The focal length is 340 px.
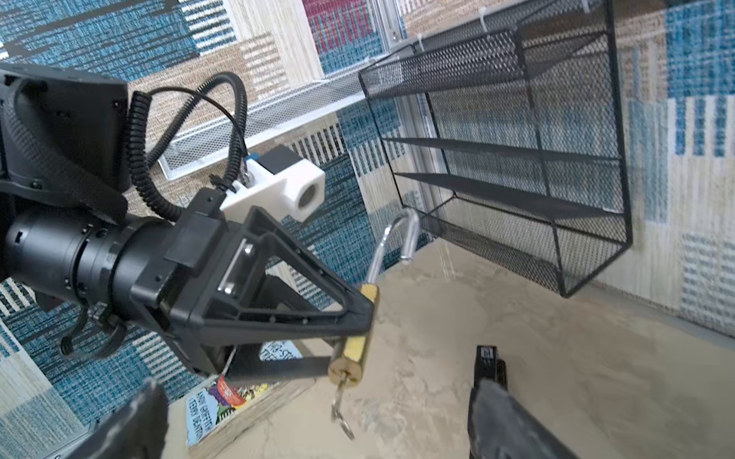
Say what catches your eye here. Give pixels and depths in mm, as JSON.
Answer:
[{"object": "thin dangling key", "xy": [348, 432], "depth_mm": 426}]

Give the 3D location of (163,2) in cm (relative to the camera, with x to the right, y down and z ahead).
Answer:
(-33.2, -34.7, 49.7)

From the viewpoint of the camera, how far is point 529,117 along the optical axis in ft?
1.790

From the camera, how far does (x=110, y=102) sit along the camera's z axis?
15.0 cm

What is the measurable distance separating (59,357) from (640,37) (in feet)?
3.088

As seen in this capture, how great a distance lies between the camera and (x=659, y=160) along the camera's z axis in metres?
0.442

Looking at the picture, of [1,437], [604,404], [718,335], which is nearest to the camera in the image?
[604,404]

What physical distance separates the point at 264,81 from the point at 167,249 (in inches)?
21.38

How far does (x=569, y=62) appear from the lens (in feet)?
1.521

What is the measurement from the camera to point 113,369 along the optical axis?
59.5cm

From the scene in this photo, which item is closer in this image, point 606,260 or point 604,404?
point 604,404

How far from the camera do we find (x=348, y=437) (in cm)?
44.5

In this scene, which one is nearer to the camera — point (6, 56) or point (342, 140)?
point (6, 56)

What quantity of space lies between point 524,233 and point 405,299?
22.8cm

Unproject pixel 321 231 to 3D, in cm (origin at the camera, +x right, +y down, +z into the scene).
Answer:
(-10.4, 0.3, 73.2)

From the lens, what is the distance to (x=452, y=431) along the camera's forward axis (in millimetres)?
424

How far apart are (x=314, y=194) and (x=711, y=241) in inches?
18.16

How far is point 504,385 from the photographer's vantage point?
448 millimetres
